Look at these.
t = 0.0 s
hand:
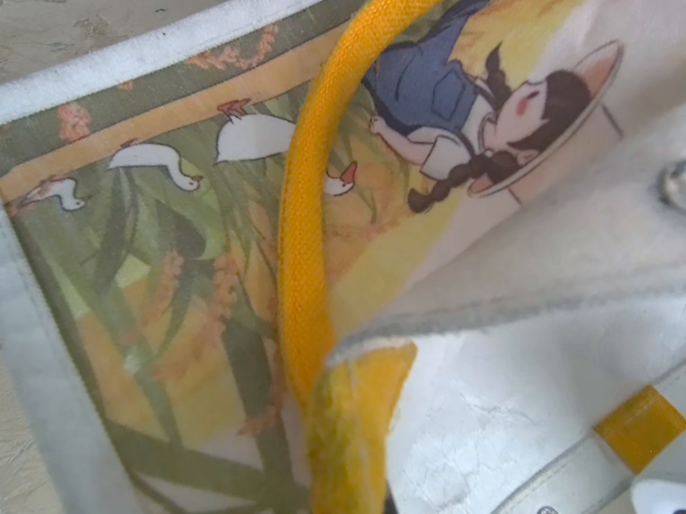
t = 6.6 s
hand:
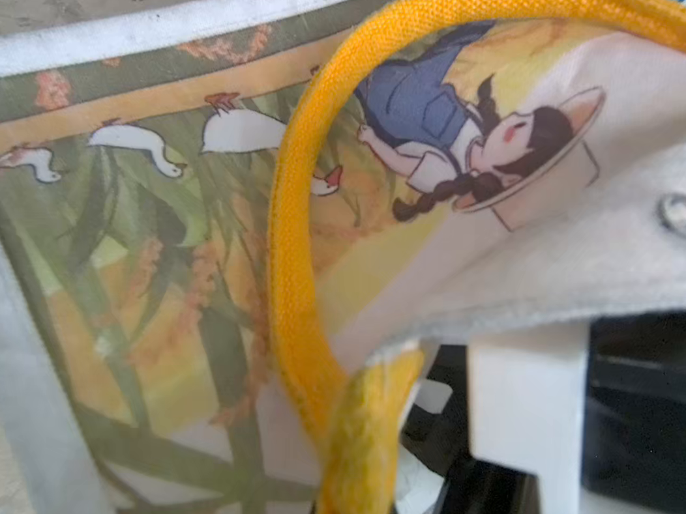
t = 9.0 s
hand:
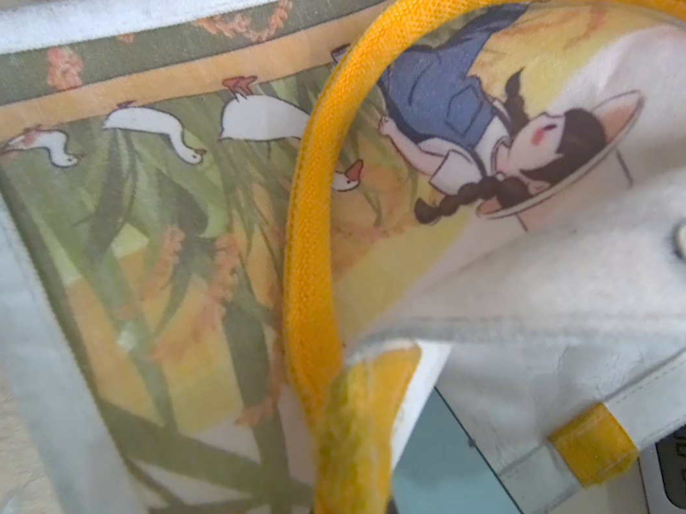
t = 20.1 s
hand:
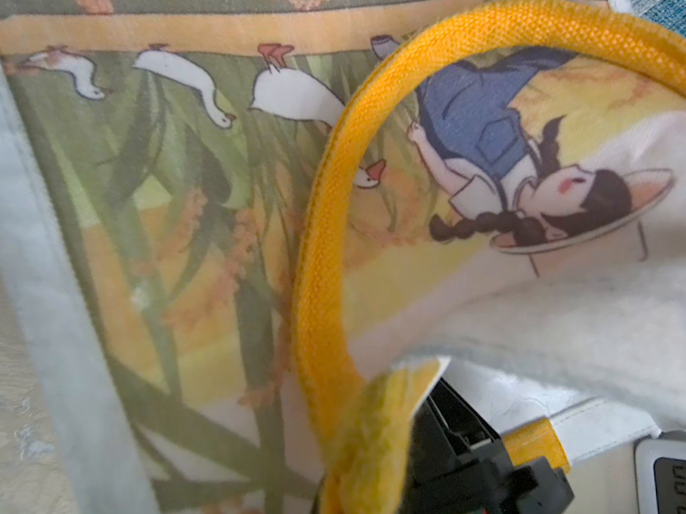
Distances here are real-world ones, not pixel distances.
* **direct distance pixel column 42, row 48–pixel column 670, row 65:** 18.3cm.
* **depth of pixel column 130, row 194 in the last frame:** 12.5cm.
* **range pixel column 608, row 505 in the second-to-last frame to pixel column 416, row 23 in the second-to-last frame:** 31.1cm.
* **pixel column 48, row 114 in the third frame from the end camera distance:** 20.8cm.
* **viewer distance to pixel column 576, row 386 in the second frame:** 6.5cm.
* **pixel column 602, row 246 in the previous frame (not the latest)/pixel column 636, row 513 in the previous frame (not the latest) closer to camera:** Pixel column 602, row 246 in the previous frame (not the latest).
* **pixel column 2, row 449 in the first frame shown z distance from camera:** 22.2cm.
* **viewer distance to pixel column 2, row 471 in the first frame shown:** 21.9cm.
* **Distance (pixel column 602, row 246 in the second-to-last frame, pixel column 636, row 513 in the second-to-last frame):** 32.7cm.
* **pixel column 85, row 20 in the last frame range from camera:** 13.9cm.
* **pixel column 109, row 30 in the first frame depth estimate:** 29.8cm.
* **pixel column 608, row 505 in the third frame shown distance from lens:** 28.9cm.
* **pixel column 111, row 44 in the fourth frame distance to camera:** 14.0cm.
